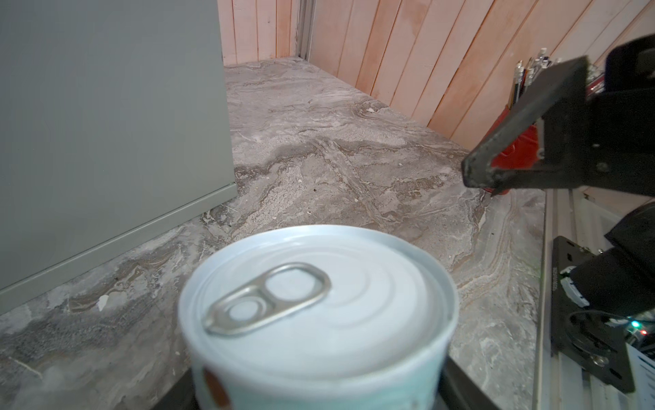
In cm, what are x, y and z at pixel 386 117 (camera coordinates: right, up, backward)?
(15.2, 20.4, -53.7)

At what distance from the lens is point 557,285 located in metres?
0.294

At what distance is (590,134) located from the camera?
12.9 centimetres

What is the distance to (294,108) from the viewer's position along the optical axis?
1.559 feet

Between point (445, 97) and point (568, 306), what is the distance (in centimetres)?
47.4

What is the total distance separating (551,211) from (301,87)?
55.8 cm

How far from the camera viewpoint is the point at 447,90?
560mm

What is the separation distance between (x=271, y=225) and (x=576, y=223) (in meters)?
0.534

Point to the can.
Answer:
(319, 319)

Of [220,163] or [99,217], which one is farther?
[220,163]

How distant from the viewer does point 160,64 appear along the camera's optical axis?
160 millimetres

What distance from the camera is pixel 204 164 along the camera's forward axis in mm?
233

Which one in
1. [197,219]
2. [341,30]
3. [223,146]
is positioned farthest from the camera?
[341,30]

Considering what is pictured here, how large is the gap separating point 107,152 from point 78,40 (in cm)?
6.6

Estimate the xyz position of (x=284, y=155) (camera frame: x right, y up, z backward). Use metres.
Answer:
(-0.060, 0.082, -0.369)

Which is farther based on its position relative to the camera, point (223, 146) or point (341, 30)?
point (341, 30)

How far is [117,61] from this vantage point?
14.3 centimetres

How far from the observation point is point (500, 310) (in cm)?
26.5
